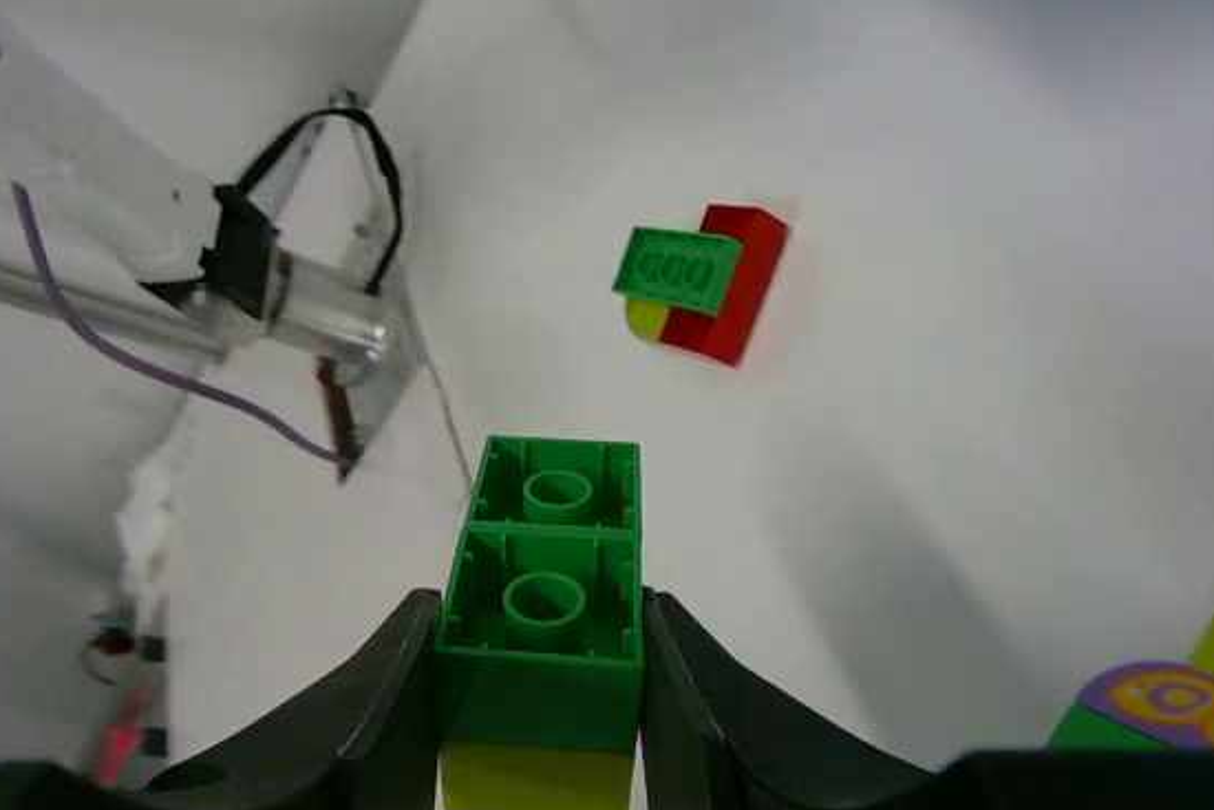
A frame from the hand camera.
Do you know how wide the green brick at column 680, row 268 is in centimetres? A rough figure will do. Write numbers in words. Three centimetres.
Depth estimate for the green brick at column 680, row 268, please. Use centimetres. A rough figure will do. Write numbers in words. Thirty-seven centimetres.
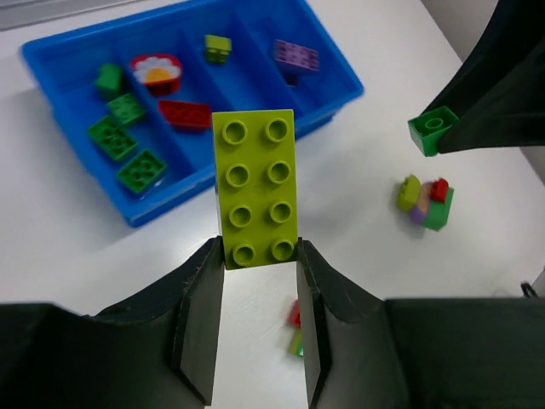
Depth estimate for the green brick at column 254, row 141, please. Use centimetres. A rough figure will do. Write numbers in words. Thirteen centimetres.
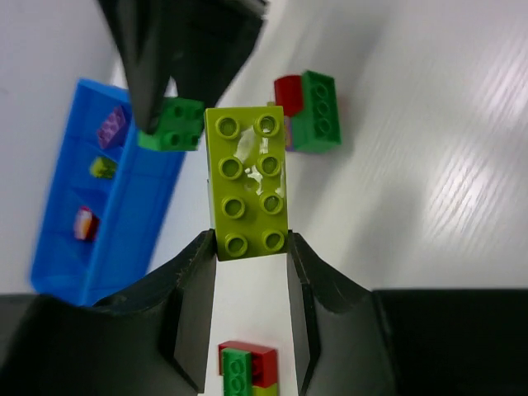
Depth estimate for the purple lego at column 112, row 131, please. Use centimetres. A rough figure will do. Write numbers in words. Forty-four centimetres.
